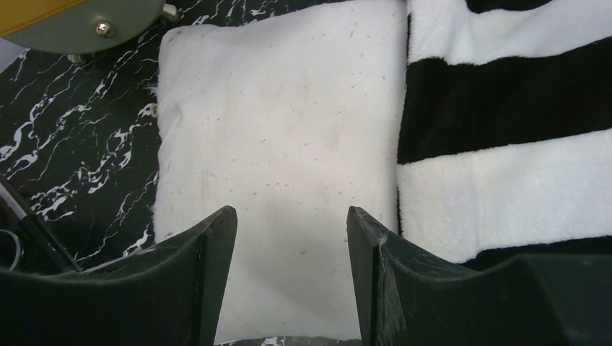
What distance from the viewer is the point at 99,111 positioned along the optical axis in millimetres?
448

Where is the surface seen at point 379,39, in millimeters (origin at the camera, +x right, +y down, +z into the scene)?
(50, -95, 216)

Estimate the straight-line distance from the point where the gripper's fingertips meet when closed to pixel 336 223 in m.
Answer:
0.06

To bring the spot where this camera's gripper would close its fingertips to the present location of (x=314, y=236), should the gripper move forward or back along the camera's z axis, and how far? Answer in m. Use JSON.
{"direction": "forward", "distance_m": 0.053}

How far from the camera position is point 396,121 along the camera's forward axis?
0.641 feet

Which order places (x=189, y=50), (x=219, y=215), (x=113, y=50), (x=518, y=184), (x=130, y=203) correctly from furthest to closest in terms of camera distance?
(x=113, y=50) → (x=130, y=203) → (x=189, y=50) → (x=518, y=184) → (x=219, y=215)

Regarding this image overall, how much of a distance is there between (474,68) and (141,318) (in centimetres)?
21.3

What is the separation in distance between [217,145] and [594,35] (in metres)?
0.26

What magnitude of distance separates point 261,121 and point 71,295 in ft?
0.59

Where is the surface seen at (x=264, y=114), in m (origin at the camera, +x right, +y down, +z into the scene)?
(-0.029, -0.043, 0.217)

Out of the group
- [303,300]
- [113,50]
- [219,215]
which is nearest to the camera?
[219,215]

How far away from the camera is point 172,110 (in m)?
0.26

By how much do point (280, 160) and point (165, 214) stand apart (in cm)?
10.8

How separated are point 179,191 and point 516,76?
240 millimetres

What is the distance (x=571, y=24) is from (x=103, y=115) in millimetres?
523

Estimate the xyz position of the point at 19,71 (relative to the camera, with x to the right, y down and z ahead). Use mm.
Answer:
(-449, -164, 485)

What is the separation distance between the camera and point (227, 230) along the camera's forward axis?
129 millimetres

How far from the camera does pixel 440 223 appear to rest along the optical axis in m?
0.18

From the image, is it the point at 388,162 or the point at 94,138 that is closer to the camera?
the point at 388,162

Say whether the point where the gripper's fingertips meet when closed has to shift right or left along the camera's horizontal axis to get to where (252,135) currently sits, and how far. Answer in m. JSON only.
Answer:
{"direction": "left", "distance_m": 0.029}

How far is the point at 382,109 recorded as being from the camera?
0.653ft

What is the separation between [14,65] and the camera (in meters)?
0.49

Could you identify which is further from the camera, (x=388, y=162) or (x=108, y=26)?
(x=108, y=26)

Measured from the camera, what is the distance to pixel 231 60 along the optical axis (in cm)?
24.4

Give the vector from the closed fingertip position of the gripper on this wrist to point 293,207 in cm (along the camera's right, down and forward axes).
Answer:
(-0.1, 0.3, 5.5)

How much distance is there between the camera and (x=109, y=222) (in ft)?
1.33

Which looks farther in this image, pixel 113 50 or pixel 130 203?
pixel 113 50
